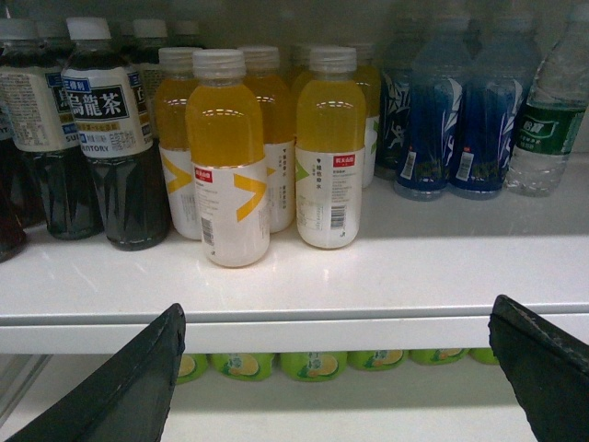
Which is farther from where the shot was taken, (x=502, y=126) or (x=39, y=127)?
(x=502, y=126)

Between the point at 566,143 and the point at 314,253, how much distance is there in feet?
1.140

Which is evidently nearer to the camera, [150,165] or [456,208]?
[150,165]

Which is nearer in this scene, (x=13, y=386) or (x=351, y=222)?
(x=351, y=222)

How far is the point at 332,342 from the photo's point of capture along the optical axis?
12.25 inches

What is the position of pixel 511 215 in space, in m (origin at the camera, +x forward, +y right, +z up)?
(0.445, 0.257, 0.017)

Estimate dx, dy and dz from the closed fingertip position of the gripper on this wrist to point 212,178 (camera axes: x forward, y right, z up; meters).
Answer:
(0.199, -0.081, 0.065)

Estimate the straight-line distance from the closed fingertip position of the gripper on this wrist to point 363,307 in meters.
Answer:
0.214

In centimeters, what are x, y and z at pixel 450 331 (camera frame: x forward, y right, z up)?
(30.9, 12.7, -8.7)

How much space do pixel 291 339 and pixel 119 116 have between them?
0.789ft

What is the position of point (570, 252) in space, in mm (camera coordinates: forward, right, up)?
(379, 281, -24)

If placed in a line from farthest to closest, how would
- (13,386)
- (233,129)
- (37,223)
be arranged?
1. (13,386)
2. (37,223)
3. (233,129)

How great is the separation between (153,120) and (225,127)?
0.352 ft

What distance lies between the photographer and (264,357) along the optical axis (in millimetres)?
510

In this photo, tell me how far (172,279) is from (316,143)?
0.180m

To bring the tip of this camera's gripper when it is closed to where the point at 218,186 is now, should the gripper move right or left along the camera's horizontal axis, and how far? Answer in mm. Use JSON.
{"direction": "left", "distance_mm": 77}

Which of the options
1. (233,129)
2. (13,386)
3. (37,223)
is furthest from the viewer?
(13,386)

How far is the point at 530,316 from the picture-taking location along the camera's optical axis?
8.7 cm

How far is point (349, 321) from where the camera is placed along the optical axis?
0.303m

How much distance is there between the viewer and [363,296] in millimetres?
318

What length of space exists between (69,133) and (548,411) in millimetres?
410

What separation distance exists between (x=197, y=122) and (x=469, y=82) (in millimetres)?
326

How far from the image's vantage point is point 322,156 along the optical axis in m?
0.328

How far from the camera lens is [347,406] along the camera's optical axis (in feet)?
1.681

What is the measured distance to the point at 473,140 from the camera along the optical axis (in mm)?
453

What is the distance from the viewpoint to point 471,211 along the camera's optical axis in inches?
18.06

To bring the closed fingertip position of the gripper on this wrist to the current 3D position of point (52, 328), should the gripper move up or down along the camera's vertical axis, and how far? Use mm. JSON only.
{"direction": "down", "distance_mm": 58}
